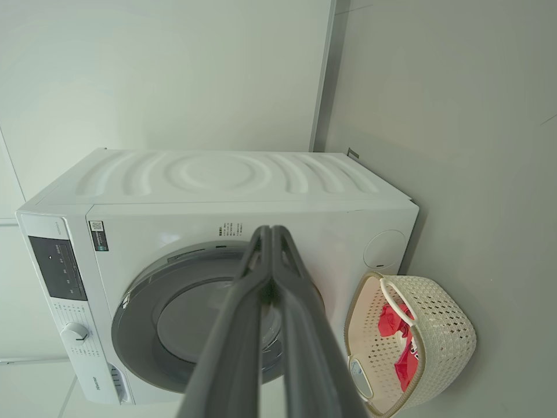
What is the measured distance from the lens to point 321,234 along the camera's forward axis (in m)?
0.598

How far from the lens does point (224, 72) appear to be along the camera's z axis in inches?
40.84

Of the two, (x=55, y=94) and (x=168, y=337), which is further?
(x=55, y=94)

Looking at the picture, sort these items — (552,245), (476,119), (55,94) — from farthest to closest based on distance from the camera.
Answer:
(55,94)
(476,119)
(552,245)

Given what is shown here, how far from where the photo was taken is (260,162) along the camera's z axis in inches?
32.34

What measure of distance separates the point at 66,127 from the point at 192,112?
1.483 feet

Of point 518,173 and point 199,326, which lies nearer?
point 518,173

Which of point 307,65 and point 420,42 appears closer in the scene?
point 420,42

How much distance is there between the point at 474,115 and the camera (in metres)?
0.565

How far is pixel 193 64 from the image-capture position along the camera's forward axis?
3.312ft

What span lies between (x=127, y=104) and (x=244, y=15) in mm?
505

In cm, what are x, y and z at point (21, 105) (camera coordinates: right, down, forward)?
(-89.0, -36.0, 92.8)

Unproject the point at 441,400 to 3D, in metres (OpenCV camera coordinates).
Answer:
(0.334, 0.390, 0.558)

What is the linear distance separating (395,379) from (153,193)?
69.6 cm

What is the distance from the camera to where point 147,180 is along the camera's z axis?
25.87 inches

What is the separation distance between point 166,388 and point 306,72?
1.115m

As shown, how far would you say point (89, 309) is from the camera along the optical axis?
596 millimetres

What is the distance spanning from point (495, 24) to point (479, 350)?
1.894ft

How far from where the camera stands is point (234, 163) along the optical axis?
0.809 m

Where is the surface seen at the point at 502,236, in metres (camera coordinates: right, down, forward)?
(0.377, 0.047, 0.491)

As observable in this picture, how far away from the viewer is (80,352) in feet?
2.122

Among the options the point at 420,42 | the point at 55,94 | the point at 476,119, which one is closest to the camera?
the point at 476,119

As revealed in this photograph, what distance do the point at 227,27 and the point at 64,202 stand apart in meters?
0.785
